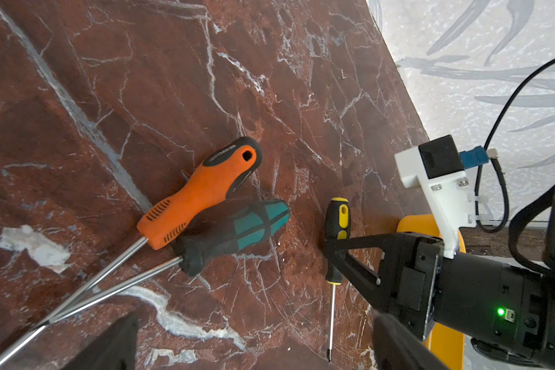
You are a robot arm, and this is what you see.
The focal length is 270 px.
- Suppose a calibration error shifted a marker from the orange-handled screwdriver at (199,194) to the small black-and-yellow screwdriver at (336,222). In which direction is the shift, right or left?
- right
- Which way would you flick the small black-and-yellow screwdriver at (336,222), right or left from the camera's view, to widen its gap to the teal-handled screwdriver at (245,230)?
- right
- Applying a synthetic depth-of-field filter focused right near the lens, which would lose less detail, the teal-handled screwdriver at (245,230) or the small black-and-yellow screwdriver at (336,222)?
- the teal-handled screwdriver
